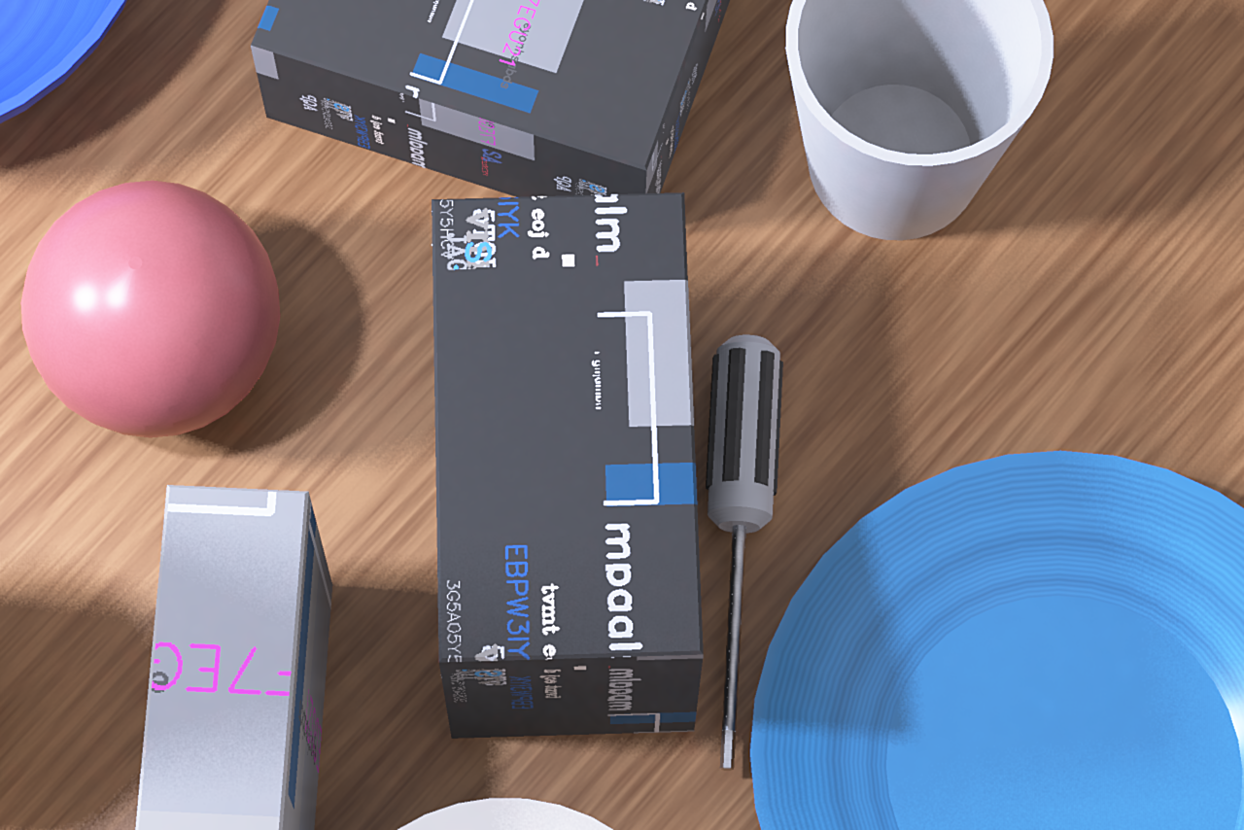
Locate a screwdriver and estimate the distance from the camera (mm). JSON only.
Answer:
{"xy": [742, 477], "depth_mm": 912}

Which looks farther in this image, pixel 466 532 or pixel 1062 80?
pixel 1062 80

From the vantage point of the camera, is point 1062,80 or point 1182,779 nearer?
point 1182,779

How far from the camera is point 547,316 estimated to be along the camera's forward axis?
85.9cm

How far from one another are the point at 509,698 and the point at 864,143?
6.50 inches

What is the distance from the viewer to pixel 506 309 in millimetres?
859

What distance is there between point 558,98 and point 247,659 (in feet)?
0.588

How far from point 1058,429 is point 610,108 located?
0.148 m

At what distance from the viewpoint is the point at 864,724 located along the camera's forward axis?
902 millimetres

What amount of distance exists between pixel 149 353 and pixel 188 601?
77 millimetres

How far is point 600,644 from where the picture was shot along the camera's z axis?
2.731ft

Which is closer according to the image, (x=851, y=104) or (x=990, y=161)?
(x=990, y=161)

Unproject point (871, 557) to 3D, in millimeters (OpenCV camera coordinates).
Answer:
(65, 37, 908)

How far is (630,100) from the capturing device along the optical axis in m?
0.911

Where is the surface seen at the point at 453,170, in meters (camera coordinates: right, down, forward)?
(-0.046, -0.067, 0.952)

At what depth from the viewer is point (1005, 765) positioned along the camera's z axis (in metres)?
0.902

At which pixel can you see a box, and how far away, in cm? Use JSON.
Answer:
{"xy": [565, 466], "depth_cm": 84.7}

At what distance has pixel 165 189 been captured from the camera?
35.30 inches

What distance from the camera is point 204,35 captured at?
0.970 m
